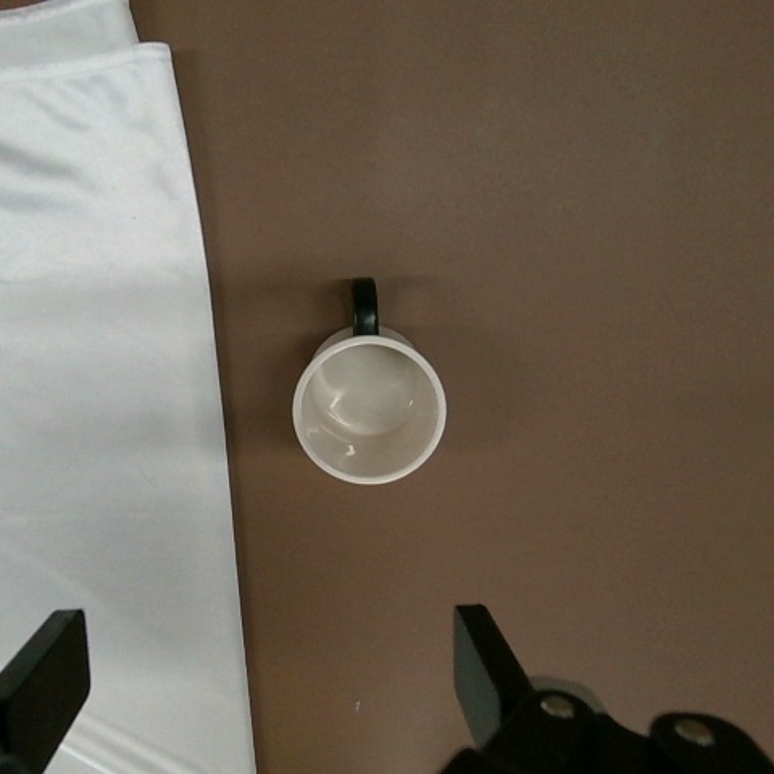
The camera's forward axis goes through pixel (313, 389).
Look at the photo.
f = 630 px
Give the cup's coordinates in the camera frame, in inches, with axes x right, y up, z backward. (1.6, -0.5, -18.5)
